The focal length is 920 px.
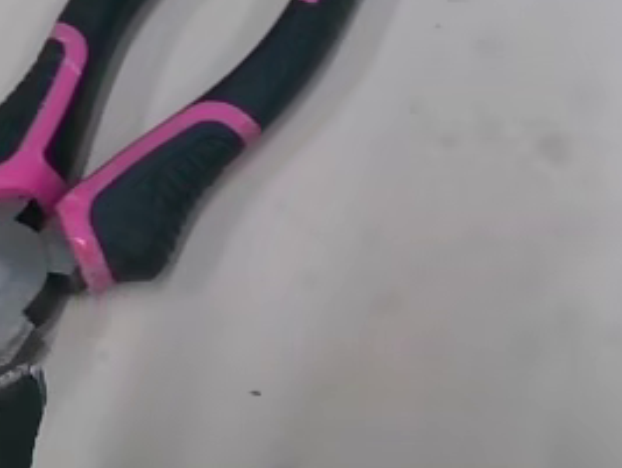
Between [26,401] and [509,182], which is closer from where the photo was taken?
[26,401]

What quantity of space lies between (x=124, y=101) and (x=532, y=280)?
0.316 ft

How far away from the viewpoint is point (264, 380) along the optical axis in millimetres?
175

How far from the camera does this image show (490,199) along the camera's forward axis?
0.635 feet

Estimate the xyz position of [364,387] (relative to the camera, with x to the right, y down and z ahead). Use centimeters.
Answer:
(1.0, 2.9, 17.4)

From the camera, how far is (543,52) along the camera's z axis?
212 millimetres

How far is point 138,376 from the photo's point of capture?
0.175 metres

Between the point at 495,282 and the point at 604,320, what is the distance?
0.022m

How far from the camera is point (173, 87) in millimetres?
208

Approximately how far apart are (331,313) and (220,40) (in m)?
0.073

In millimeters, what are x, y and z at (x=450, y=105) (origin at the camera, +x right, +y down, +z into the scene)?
(30, -28, 205)

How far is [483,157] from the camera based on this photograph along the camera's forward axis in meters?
0.198

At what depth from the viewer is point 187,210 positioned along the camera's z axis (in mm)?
177

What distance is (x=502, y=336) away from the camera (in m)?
0.179

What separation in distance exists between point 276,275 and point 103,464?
0.050 metres

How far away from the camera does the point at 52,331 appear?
6.96 inches

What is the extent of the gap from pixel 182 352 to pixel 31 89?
0.060 meters

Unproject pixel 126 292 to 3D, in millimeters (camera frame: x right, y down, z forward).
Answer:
(-37, 12, 182)

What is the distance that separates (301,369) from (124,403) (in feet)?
0.114

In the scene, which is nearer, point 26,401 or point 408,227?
point 26,401
